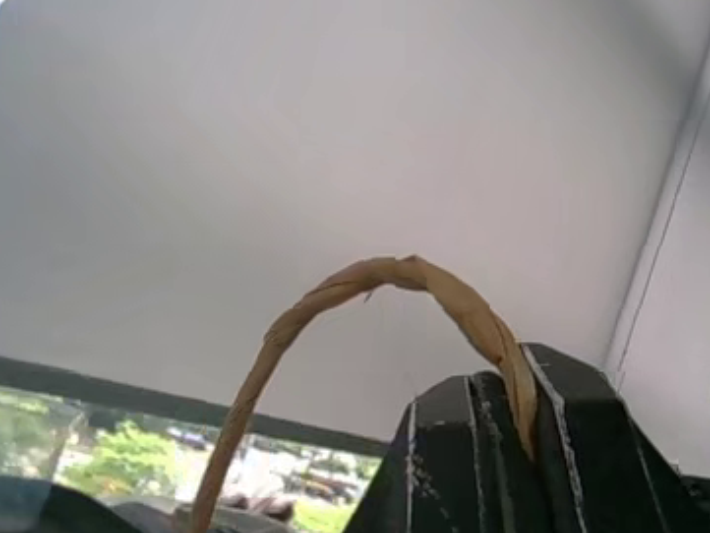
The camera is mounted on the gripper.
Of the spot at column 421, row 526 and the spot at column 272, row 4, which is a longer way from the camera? the spot at column 272, row 4
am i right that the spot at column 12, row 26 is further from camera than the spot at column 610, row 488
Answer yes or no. yes
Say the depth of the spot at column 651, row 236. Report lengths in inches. around 59.1 inches
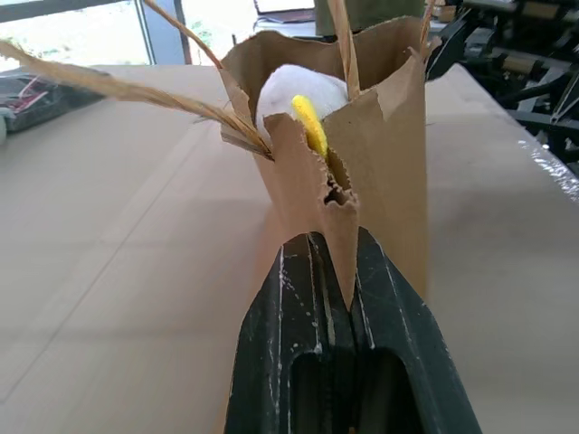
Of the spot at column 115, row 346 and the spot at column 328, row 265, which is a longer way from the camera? the spot at column 115, row 346
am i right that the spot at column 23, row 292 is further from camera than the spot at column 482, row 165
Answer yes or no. no
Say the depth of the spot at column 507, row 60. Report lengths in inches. around 8.4 inches
